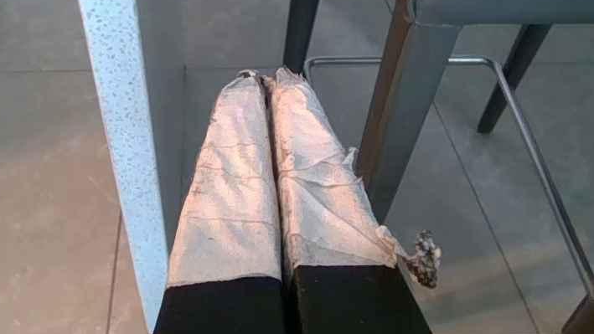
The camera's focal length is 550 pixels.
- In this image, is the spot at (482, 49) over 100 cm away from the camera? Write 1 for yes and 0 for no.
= 1
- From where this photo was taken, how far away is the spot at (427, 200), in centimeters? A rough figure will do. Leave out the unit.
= 100
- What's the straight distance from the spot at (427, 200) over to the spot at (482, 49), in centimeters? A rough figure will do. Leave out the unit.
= 50
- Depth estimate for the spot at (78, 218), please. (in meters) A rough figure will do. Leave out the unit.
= 0.88
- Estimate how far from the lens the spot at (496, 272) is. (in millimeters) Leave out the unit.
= 922
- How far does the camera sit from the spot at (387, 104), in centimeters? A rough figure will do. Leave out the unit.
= 46
